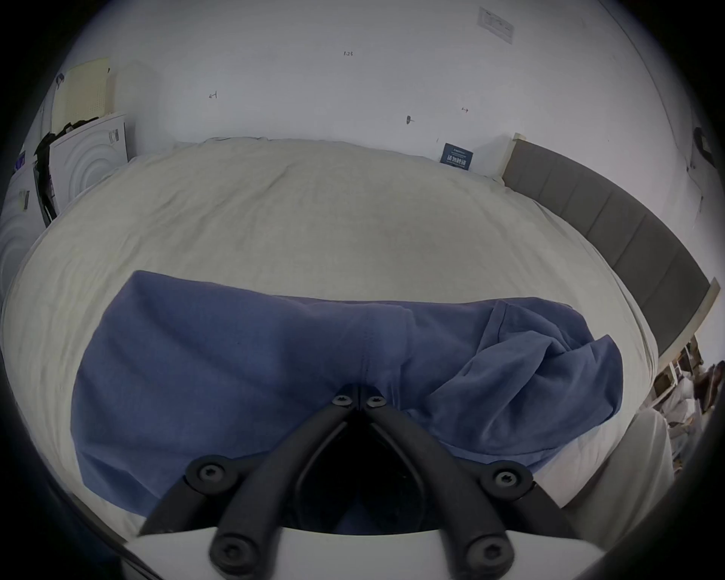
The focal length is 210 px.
How far from the camera would you say point column 310, row 260 is (inches)? Just the number.
=> 7.5
Identify whichever of point column 308, row 236 and point column 207, row 314 lies farther from the camera.
=> point column 308, row 236
how far away is point column 367, row 220 from the camera in this shot
Report lengths in inches. Just the number.
=> 10.3
Give me the depth of point column 403, row 376. Report lengths in inches. Just the number.
=> 4.9
Work out how far point column 443, row 285 is from the camera's viewpoint. Report lengths in inches. Just the number.
=> 8.1
